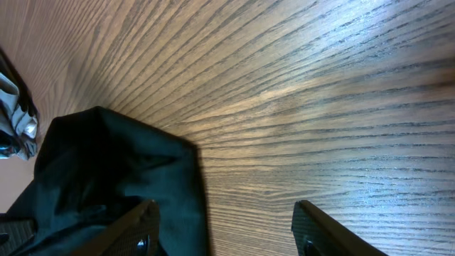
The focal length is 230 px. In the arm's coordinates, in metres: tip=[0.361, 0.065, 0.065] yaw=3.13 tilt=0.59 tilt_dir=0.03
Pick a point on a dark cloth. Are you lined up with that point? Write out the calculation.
Dark cloth: at (112, 163)
Where the gripper would land: (289, 139)
Gap right in the image ≈ -0.173 m
Gap up in the image ≈ -0.069 m
Image right, in the arm's axes = (cos(yaw), sin(yaw)) = (cos(3.13), sin(3.13)) = (-1.000, 0.012)
Image up, in the arm's axes = (-sin(yaw), cos(yaw)) = (-0.012, -1.000)
Move = gap right × image right + gap up × image up = -0.173 × (-1.000, 0.012) + (-0.069) × (-0.012, -1.000) = (0.174, 0.067) m
New position = tip + move = (0.361, 0.065) + (0.174, 0.067) = (0.535, 0.132) m
Distance to move = √(0.174² + 0.067²) = 0.186 m
Lined up (within 0.02 m)? 0.186 ≥ 0.02, so no
